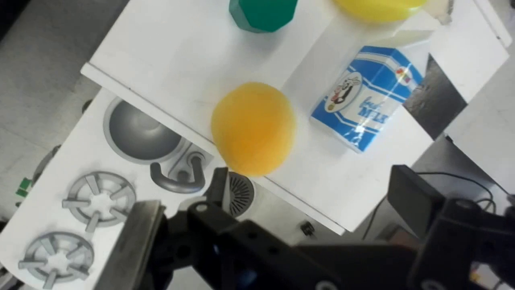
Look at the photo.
> will need to grip the blue-and-white milk carton at (367, 98), how wide is it
Answer in inches.
2.1
> Can you estimate how long the blue-and-white milk carton at (367, 98) is? Answer in inches.
4.3
> depth of the grey sink at (134, 122)
Answer in inches.
24.8
